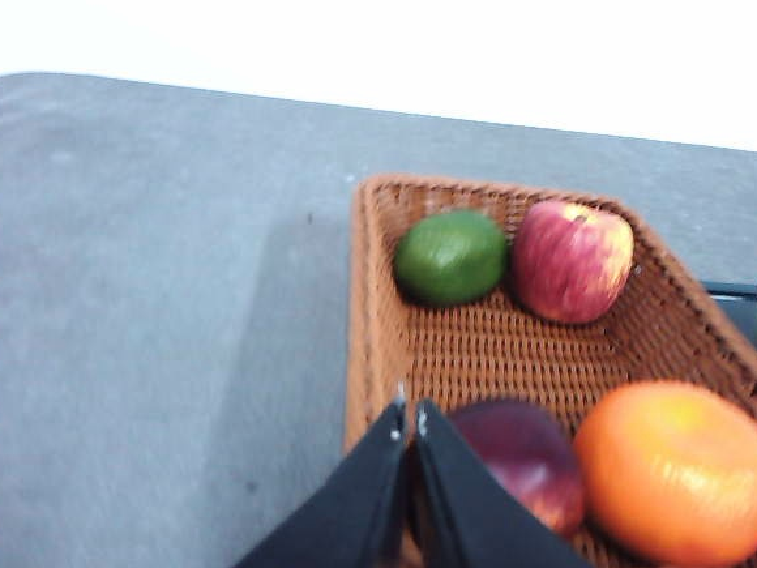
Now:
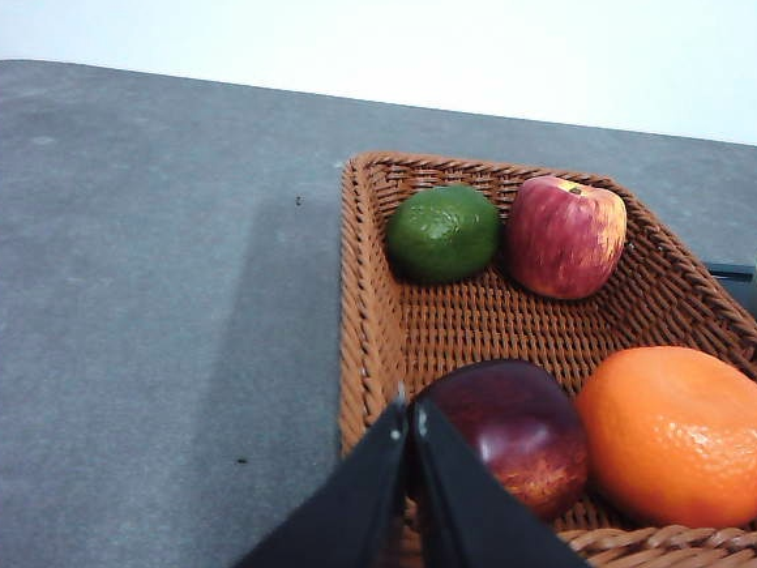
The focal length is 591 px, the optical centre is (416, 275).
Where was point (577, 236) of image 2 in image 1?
[582, 265]
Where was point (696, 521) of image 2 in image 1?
[690, 561]
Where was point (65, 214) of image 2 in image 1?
[84, 234]
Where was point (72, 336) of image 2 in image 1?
[90, 359]
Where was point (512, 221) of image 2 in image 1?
[518, 245]
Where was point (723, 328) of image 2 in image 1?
[725, 361]
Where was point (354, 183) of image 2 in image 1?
[363, 208]
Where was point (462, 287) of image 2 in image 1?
[469, 309]
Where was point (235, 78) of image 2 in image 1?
[250, 89]
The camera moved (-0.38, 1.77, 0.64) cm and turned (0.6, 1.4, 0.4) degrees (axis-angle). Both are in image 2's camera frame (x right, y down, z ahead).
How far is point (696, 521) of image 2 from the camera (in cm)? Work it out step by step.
Same point in image 1: (690, 561)
Lens distortion: small
Without the rotation = (690, 561) rotated by (-0.6, -1.4, -0.4) degrees = (676, 564)
Shift in y = 564 − 521 = 43 px
Pixels from centre = 564 − 275 = 289 px
Depth = (focal length × move down − pixels from centre × move ahead) / shift = (591 × 1.77 − 289 × 0.64) / 43 = (1046.07 − 184.96) / 43 = 861.11 / 43 = 20.0 cm
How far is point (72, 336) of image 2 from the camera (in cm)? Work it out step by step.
Same point in image 1: (90, 359)
Lens distortion: small
Without the rotation = (90, 359) rotated by (-0.6, -1.4, -0.4) degrees = (71, 369)
Shift in y = 369 − 336 = 33 px
Pixels from centre = 369 − 275 = 94 px
Depth = (focal length × move down − pixels from centre × move ahead) / shift = (591 × 1.77 − 94 × 0.64) / 33 = (1046.07 − 60.16) / 33 = 985.91 / 33 = 29.9 cm
